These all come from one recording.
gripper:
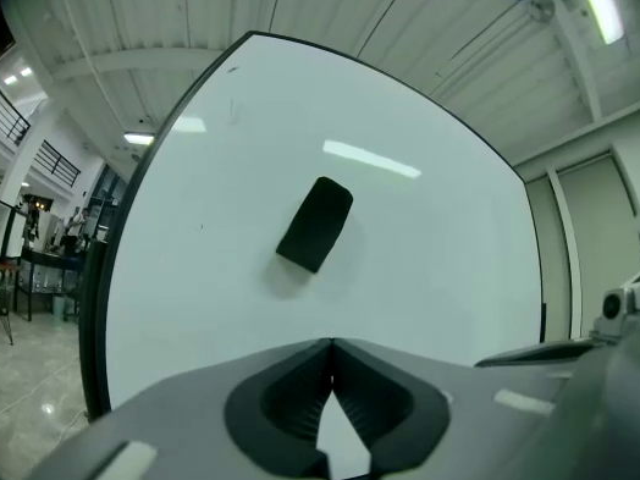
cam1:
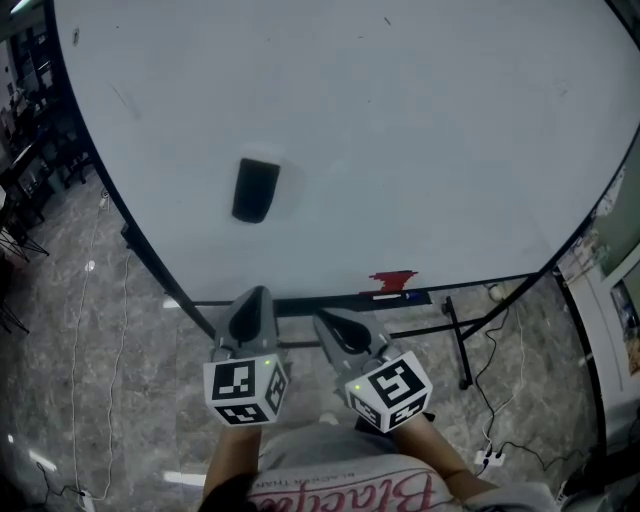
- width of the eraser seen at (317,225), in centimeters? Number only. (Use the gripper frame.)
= 5.1
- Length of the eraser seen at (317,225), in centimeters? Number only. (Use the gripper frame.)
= 10.1
